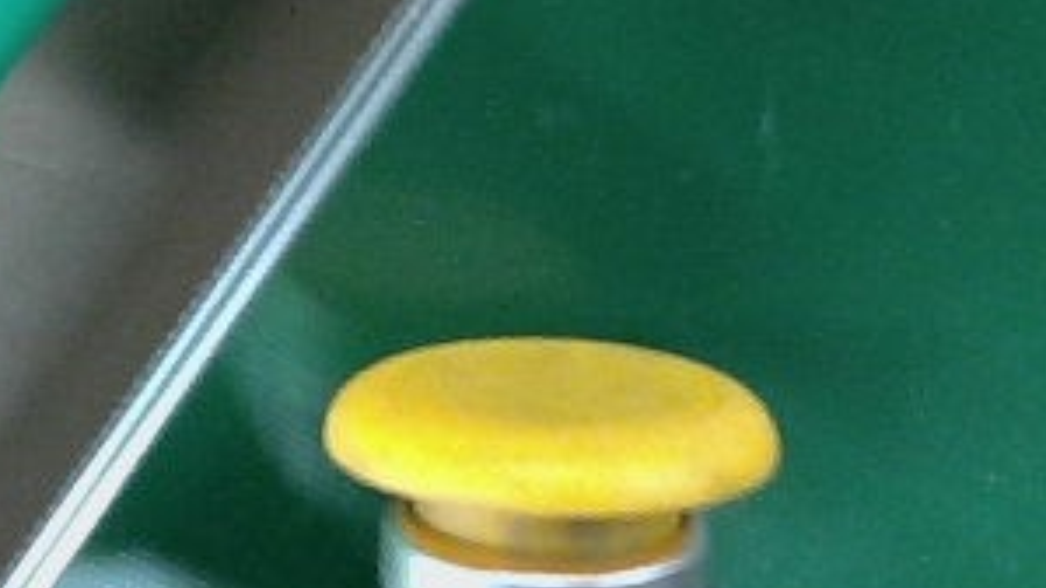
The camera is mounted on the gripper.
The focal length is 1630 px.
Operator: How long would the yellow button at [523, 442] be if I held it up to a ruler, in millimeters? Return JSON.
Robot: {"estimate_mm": 40}
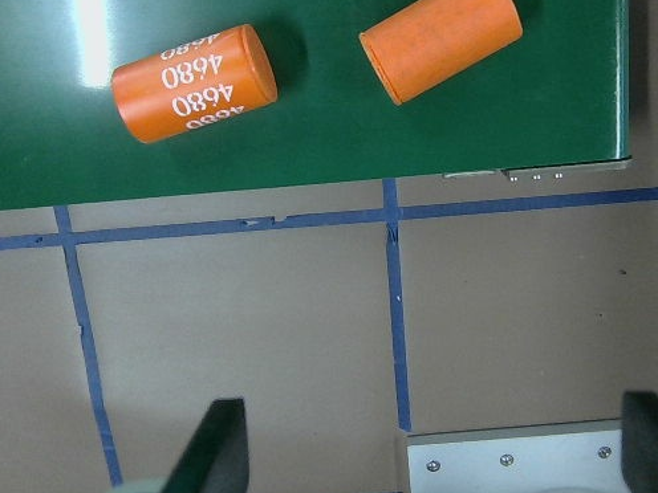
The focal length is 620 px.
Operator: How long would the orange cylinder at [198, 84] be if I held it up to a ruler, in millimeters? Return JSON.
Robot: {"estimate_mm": 88}
